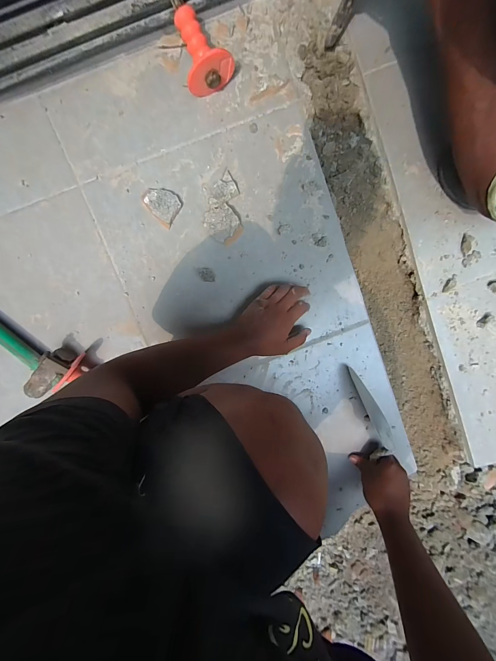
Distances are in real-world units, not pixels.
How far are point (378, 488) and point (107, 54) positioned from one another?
2.804ft

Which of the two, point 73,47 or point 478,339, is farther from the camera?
point 478,339

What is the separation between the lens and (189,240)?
51.0cm

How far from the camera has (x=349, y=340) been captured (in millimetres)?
546

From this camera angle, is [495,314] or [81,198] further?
[495,314]

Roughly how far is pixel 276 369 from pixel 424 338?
31.6 centimetres

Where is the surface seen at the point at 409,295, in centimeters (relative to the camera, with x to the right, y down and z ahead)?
(33.6, -7.2, 59.6)

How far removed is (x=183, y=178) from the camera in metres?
0.499

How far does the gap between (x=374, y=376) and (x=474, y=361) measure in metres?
0.199

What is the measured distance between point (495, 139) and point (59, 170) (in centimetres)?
63.6

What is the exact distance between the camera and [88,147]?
1.605ft

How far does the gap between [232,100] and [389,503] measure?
2.363 feet

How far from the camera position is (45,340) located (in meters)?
0.517

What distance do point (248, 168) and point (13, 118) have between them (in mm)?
398

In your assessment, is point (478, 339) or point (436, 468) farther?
point (436, 468)

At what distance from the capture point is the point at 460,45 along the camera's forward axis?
0.324 meters

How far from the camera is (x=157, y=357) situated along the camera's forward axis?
34.4 cm

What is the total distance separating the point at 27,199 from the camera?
491 mm

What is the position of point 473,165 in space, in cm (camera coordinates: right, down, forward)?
(29.0, -21.3, 36.9)

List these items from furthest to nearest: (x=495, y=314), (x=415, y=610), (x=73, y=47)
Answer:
(x=495, y=314) > (x=73, y=47) > (x=415, y=610)

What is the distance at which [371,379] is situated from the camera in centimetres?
55.5

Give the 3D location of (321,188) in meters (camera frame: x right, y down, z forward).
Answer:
(0.129, -0.252, 0.508)

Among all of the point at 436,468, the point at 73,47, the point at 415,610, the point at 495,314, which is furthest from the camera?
the point at 436,468
